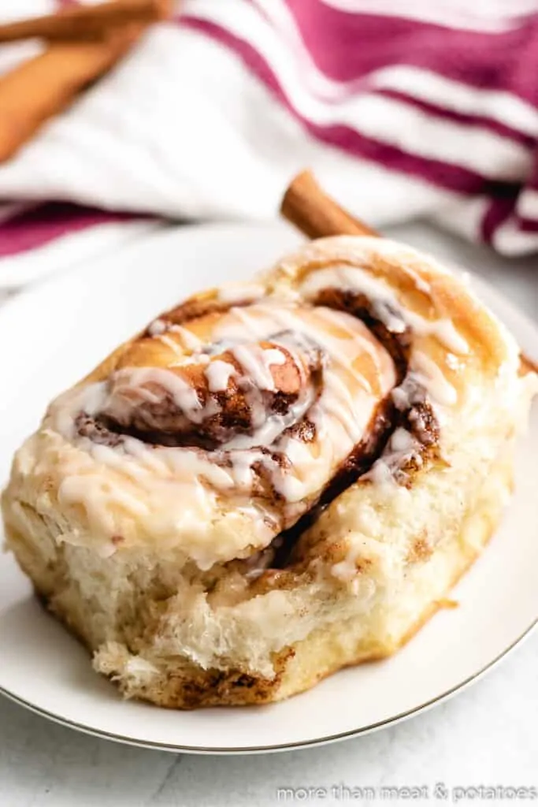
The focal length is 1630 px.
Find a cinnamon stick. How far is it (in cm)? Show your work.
Position in the image: (318, 210)
Edges: (286, 192), (377, 235)
Size in the image = √((377 - 286)² + (235 - 192)²) = 101 px
True size ≈ 2.2 cm
Distance = focal length · true size / size in the image = 1630 · 2.2 / 101 = 35.5 cm
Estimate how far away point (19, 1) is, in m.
0.44
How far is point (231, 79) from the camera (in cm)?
40.0
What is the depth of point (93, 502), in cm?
26.9
